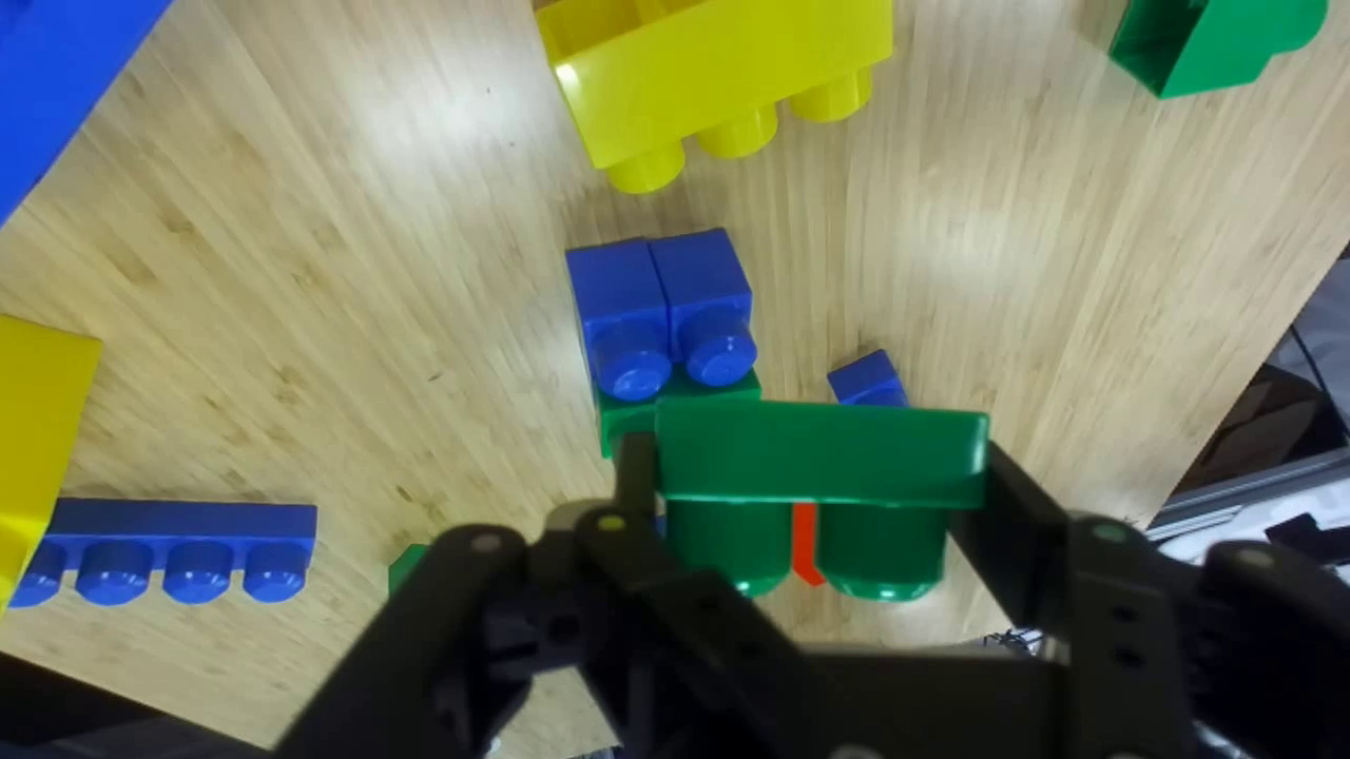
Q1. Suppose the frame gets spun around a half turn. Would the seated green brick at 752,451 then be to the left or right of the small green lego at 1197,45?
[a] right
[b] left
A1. [a]

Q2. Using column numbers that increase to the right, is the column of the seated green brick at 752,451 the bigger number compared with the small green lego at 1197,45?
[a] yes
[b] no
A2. [b]

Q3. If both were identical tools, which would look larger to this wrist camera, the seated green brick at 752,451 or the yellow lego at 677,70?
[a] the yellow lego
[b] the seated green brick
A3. [b]

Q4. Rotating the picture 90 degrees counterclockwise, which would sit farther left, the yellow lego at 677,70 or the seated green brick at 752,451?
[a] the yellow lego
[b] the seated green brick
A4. [a]

